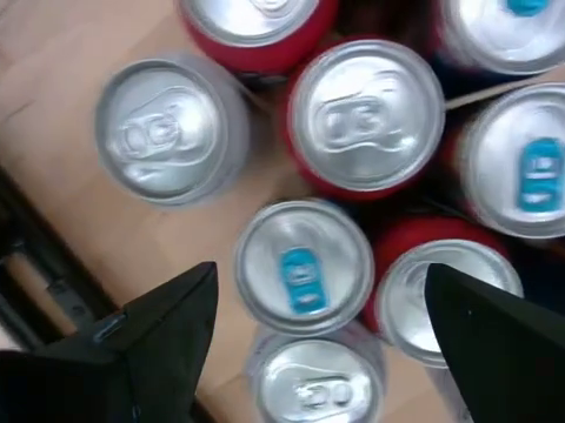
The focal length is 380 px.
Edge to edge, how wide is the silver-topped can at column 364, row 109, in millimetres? 58
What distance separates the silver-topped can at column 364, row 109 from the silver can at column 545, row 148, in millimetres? 63
